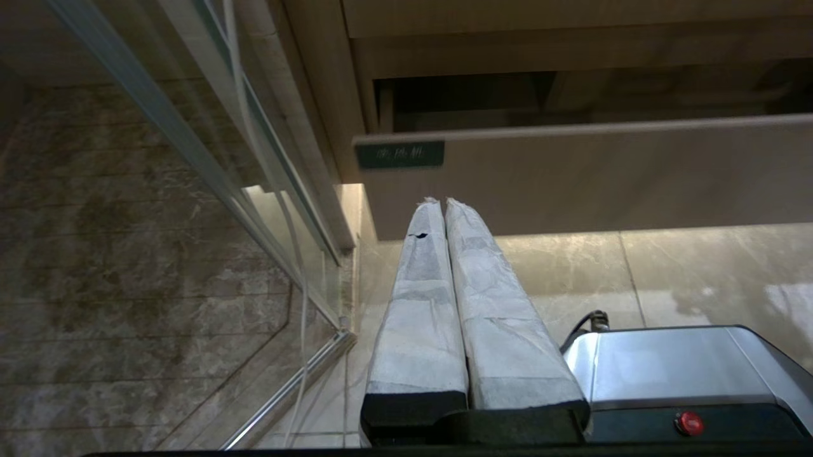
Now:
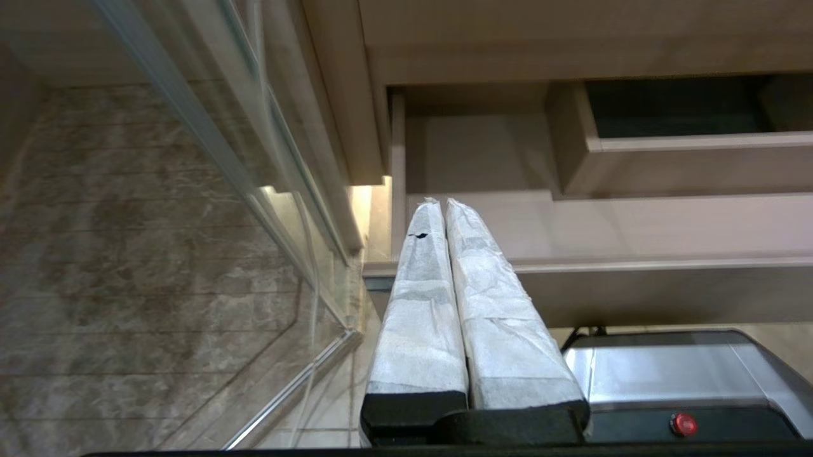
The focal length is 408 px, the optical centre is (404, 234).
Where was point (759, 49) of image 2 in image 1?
[759, 35]
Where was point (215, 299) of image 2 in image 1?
[204, 302]
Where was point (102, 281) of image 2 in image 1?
[88, 286]
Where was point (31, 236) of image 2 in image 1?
[14, 241]
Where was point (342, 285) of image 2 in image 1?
[334, 285]
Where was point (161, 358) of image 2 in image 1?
[150, 363]
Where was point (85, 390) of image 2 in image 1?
[71, 398]
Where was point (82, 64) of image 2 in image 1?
[64, 63]
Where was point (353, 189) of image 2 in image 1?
[343, 187]
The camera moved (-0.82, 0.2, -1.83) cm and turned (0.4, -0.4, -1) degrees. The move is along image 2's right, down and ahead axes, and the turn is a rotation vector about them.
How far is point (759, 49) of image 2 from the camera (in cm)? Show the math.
In image 1: (759, 35)
Lens distortion: small
Without the rotation = (759, 35) rotated by (-0.4, 0.4, 1) degrees = (766, 44)
Disparity in x = 766 - 759 = 7 px, too small to triangulate
Depth by eye: about 49.3 cm
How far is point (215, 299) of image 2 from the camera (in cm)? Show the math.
In image 1: (204, 302)
Lens distortion: small
Without the rotation = (204, 302) rotated by (-0.4, 0.4, 1) degrees = (206, 301)
Disparity in x = 206 - 215 = -9 px, too small to triangulate
Depth by eye: about 80.5 cm
